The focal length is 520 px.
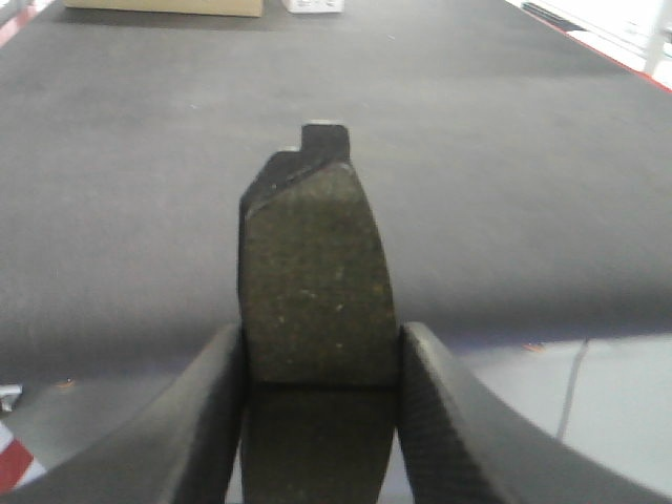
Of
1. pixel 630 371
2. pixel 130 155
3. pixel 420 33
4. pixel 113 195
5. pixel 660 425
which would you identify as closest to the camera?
pixel 113 195

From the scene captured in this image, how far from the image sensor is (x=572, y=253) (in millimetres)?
549

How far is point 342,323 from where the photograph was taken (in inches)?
4.41

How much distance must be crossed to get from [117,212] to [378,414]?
0.51 m

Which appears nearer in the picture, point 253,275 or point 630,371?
point 253,275

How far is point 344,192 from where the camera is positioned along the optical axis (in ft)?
0.36

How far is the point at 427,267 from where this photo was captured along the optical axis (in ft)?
1.70

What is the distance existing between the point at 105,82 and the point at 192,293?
531 millimetres

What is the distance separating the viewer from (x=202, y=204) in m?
0.58

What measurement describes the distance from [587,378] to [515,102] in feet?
3.44

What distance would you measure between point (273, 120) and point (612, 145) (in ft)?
1.64

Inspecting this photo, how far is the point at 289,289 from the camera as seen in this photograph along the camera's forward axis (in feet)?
0.36

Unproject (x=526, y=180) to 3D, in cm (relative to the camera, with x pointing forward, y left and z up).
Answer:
(66.7, -26.2, 6.4)

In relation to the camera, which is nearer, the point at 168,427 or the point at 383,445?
the point at 168,427

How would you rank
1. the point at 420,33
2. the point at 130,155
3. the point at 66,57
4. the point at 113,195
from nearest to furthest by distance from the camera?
the point at 113,195 → the point at 130,155 → the point at 66,57 → the point at 420,33

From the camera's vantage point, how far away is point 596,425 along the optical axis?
141.4 cm

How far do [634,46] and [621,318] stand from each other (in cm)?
83.6

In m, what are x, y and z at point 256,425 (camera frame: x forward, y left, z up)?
(0.114, 0.014, -0.043)

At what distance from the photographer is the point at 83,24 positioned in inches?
42.62

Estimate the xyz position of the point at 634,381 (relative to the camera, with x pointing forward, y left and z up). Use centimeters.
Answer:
(155.8, -93.4, -45.4)

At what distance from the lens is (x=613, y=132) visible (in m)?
0.80

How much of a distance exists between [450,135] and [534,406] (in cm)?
102.1

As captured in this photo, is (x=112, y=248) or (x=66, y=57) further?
(x=66, y=57)
